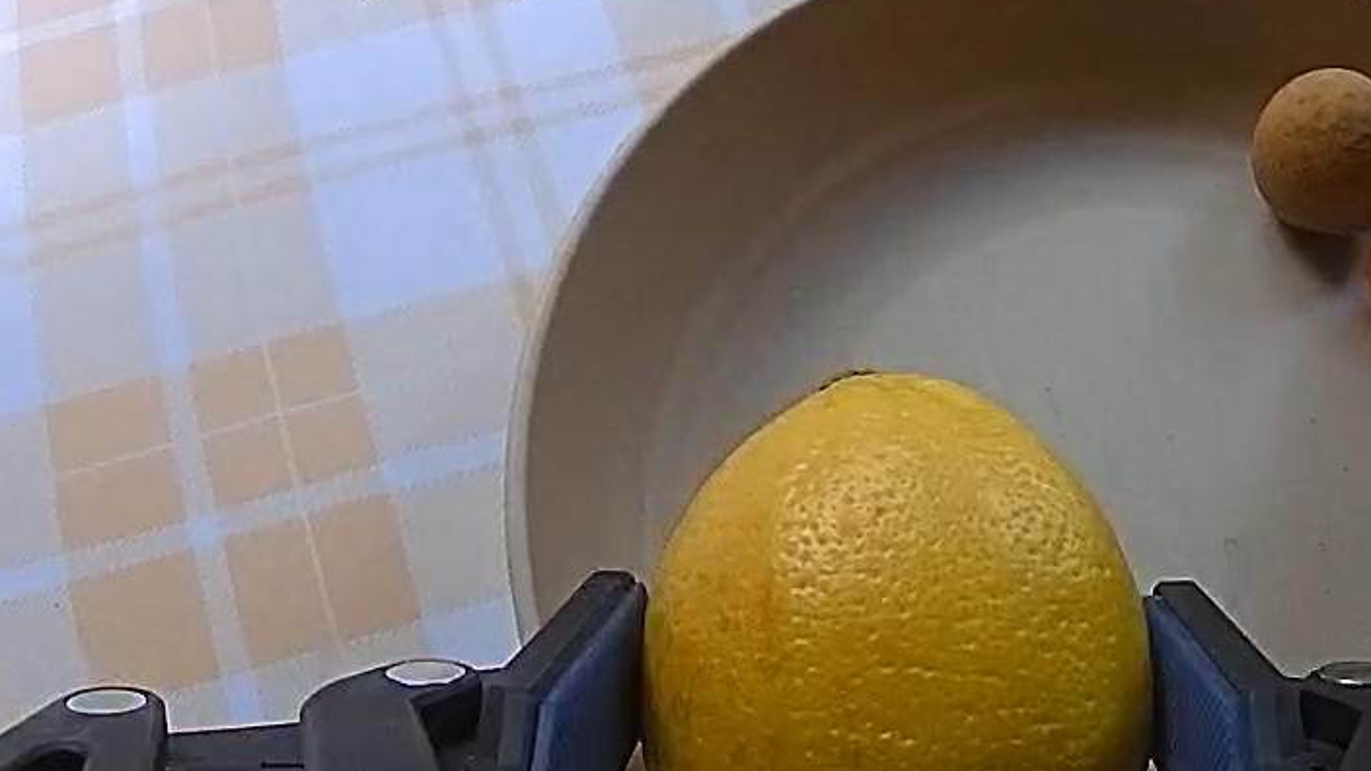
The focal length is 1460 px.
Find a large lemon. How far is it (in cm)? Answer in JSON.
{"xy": [896, 655], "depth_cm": 11.8}
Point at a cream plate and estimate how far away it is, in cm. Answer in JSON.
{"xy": [972, 164], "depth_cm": 23.4}
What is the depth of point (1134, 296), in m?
0.228
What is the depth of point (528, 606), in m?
0.159
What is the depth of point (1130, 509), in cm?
20.7
